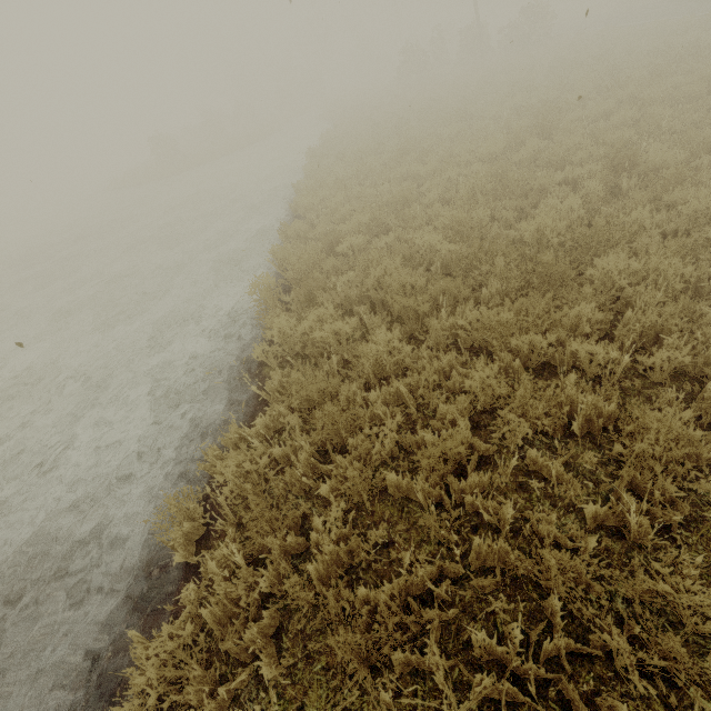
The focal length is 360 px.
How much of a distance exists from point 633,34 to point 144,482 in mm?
28385

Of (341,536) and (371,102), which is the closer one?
(341,536)

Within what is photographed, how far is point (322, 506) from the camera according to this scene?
3525 millimetres

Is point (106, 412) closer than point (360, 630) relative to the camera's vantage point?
No

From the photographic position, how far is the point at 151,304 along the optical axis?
9141mm

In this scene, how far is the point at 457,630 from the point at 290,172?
1864 centimetres

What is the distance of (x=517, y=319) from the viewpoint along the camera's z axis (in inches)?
165

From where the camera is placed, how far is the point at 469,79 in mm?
21609

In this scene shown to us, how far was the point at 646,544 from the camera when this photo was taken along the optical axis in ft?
8.55

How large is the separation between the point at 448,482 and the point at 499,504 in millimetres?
461

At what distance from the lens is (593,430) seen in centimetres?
333

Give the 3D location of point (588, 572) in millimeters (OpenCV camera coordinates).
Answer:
(1692, 1579, 2584)

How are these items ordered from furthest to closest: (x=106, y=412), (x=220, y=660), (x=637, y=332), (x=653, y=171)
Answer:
(x=653, y=171)
(x=106, y=412)
(x=637, y=332)
(x=220, y=660)

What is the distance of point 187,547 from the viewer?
347 centimetres

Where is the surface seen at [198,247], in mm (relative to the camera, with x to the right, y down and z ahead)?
(-5272, -3632, 11922)

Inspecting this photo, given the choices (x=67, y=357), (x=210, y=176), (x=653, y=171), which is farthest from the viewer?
(x=210, y=176)

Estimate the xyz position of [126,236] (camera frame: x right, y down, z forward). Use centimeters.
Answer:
(-1037, -540, 1606)

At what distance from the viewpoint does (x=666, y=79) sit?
32.7 feet

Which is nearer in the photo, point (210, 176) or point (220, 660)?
point (220, 660)

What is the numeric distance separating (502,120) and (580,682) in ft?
48.7
